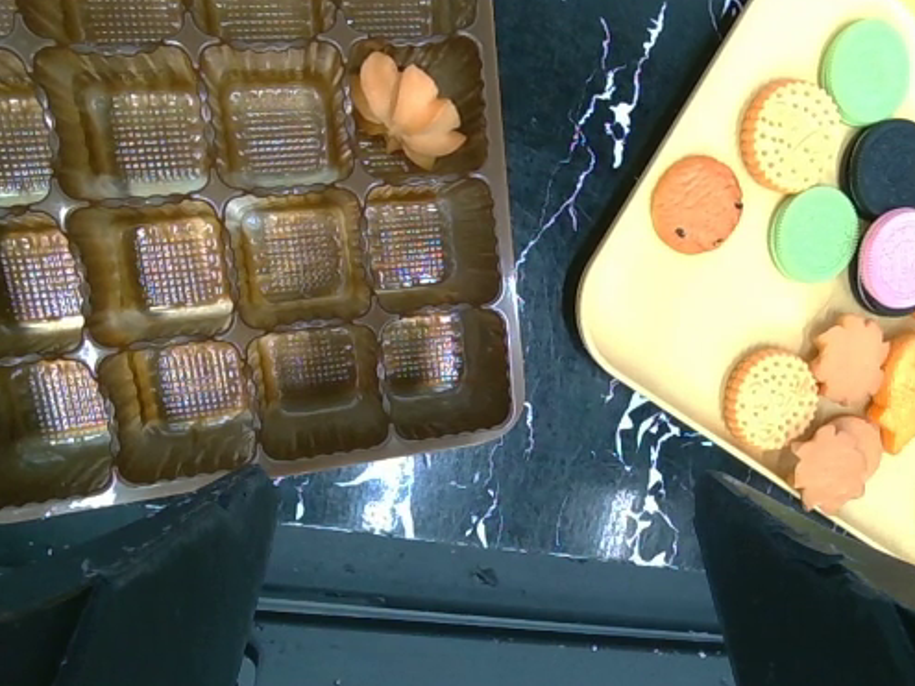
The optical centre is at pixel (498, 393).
Q: If the gripper had to move its fingertip point to the brown moulded insert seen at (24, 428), what x, y, z displacement in cm along the camera axes (x right, y down, z forward) would that be?
A: [-16.2, -0.7, 9.8]
